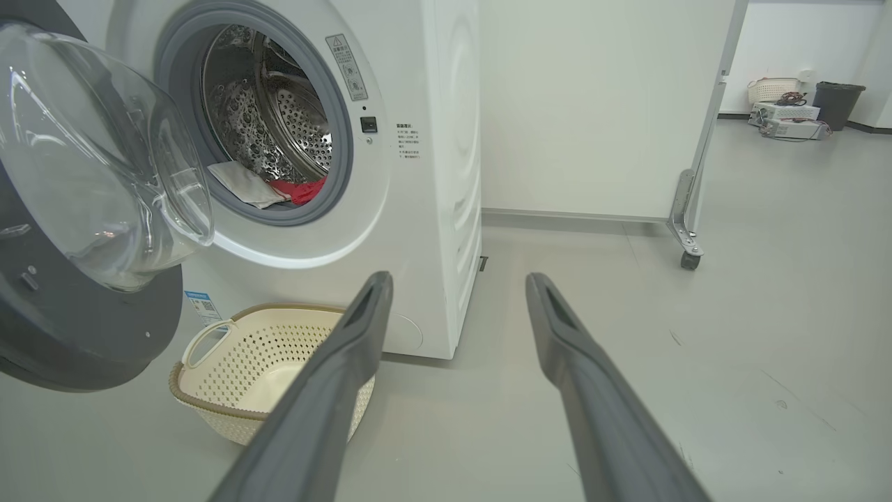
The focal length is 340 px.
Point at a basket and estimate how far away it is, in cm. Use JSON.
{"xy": [274, 337], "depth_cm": 65.9}
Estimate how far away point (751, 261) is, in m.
0.867
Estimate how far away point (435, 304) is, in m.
0.578
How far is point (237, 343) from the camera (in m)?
0.617
